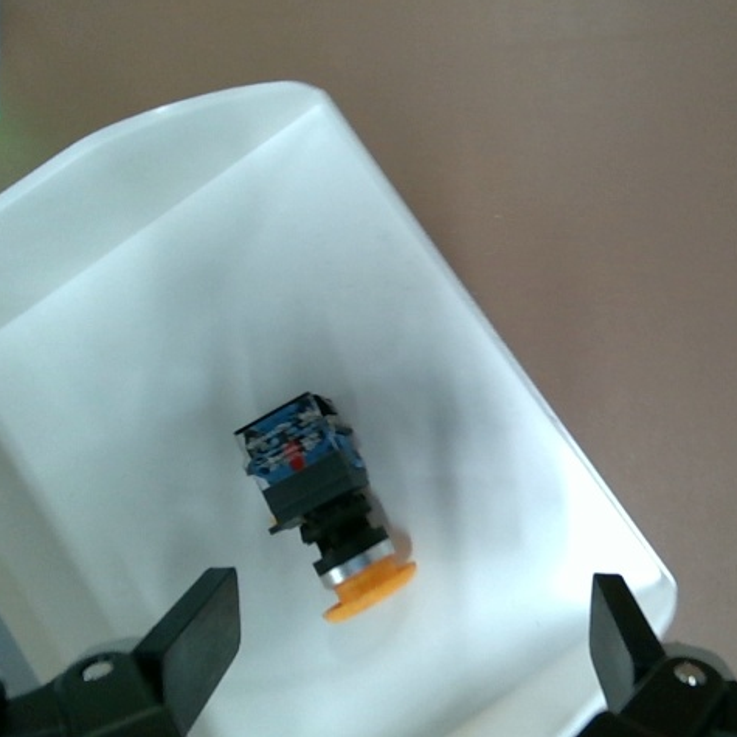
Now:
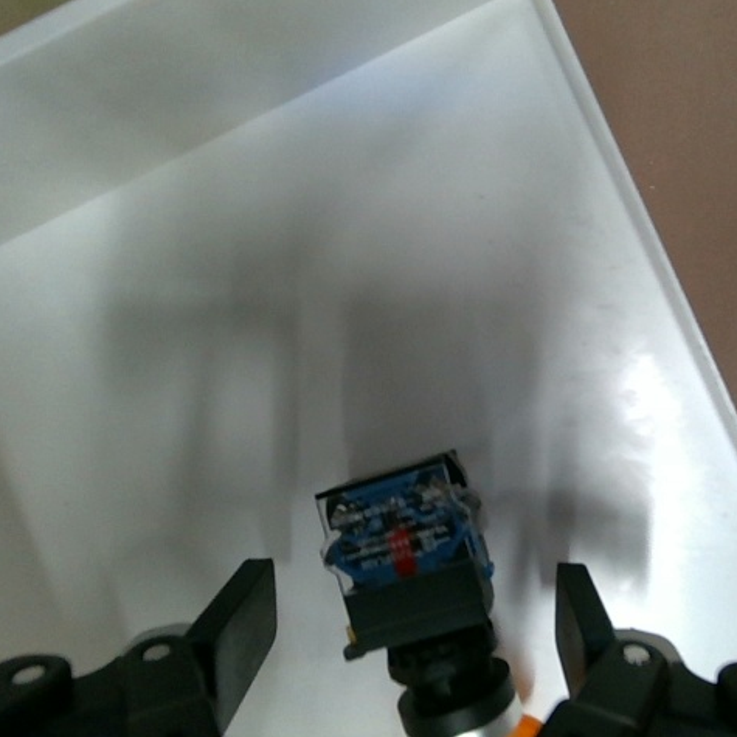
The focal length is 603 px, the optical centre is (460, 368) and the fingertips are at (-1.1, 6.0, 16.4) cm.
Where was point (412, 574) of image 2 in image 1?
[301, 467]
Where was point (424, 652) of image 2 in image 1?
[318, 515]
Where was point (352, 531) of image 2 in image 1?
[261, 449]
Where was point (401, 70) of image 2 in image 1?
[251, 168]
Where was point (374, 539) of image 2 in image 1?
[275, 450]
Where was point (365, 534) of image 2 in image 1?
[269, 449]
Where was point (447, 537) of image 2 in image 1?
[319, 439]
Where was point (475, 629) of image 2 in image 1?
[347, 494]
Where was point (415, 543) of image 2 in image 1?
[300, 448]
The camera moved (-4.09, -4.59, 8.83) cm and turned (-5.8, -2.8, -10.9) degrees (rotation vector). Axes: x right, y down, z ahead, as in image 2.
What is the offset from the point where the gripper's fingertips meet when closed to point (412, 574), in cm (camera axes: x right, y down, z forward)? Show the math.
Match in image 1: (301, 467)
Lens distortion: small
With the camera's turn undone = (301, 467) rotated by (5.8, 2.8, 10.9) degrees = (324, 376)
Disparity in y = 376 − 574 = -198 px
Pixels from centre = 376 − 368 = 8 px
Depth = (focal length × move down − pixels from centre × move ahead) / disparity = (603 × (-4.59) − 8 × 8.83) / (-198) = (-2767.77 − 70.64) / (-198) = -2838.41 / (-198) = 14.3 cm
Right of the camera = (x − centre x) × depth / focal length = (412 − 460) × 14.3 / 603 = -1.1 cm
Down from the camera = (y − centre y) × depth / focal length = (574 − 368) × 14.3 / 603 = 4.9 cm
From the fingertips = (right, down, depth) − fingertips = (-1.1, 4.9, 14.3) − (-1.1, 6.0, 16.4) = (0.0, -1.1, -2.1) cm
Between the fingers? maybe
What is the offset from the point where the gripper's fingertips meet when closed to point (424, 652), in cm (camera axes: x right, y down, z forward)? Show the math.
Match in image 1: (318, 515)
Lens distortion: small
With the camera's turn undone = (318, 515) rotated by (5.8, 2.8, 10.9) degrees = (332, 425)
Disparity in y = 425 − 652 = -227 px
Pixels from centre = 425 − 368 = 57 px
Depth = (focal length × move down − pixels from centre × move ahead) / disparity = (603 × (-4.59) − 57 × 8.83) / (-227) = (-2767.77 − 503.31) / (-227) = -3271.08 / (-227) = 14.4 cm
Right of the camera = (x − centre x) × depth / focal length = (424 − 460) × 14.4 / 603 = -0.9 cm
Down from the camera = (y − centre y) × depth / focal length = (652 − 368) × 14.4 / 603 = 6.8 cm
From the fingertips = (right, down, depth) − fingertips = (-0.9, 6.8, 14.4) − (-1.1, 6.0, 16.4) = (0.2, 0.8, -2.0) cm
Between the fingers? yes
